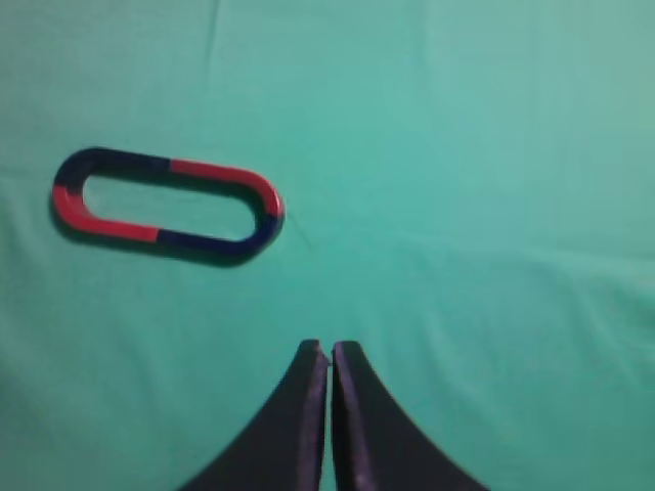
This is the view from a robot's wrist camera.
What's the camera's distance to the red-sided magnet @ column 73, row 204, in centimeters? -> 39.2
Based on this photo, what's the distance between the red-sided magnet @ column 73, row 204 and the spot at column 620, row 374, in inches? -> 16.9
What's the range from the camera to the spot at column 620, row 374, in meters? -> 0.369
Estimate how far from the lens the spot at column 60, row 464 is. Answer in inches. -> 14.9
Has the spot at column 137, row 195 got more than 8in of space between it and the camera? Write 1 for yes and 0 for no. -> 1
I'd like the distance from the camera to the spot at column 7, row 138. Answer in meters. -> 0.411
